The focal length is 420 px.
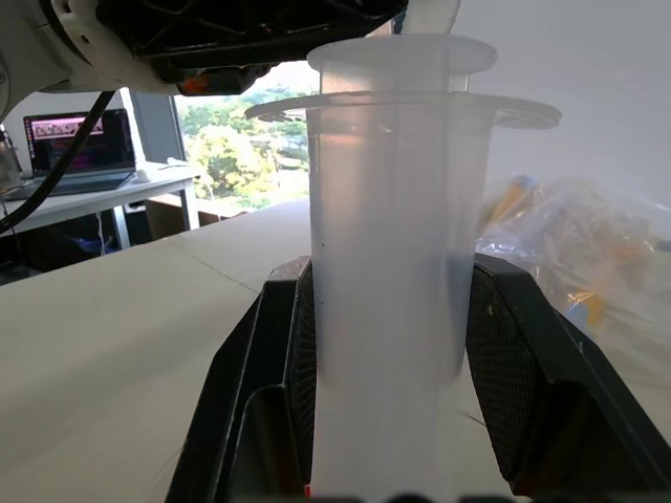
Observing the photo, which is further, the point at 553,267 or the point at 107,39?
the point at 553,267

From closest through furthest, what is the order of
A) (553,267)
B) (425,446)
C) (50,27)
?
(425,446) → (50,27) → (553,267)

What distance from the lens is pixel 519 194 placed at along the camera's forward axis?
0.44 meters

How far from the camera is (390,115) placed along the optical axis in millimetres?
72

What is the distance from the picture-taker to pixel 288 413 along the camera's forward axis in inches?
2.42

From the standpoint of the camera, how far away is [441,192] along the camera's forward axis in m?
0.08

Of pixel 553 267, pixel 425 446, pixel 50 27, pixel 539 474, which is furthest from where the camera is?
pixel 553 267

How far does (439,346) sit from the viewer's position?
83mm

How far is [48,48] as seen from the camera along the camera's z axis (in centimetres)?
14.2

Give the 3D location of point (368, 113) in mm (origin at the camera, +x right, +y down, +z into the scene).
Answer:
(7, -25, 73)

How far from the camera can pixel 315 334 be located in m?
0.09

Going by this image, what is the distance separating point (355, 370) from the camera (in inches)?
3.41

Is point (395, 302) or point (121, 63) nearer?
point (395, 302)

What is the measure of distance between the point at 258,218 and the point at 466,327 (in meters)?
0.67

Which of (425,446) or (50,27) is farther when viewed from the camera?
(50,27)

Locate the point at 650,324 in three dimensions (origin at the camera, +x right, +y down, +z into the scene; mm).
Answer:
(227, 51, 289)

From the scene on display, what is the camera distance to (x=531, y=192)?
439mm

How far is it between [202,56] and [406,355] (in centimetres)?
8.9

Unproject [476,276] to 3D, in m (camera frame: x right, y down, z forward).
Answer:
(0.030, 0.005, 0.085)

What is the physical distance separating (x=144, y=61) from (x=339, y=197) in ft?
0.27

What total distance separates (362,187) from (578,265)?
343mm

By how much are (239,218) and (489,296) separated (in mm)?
698

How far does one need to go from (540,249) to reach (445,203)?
0.34 m
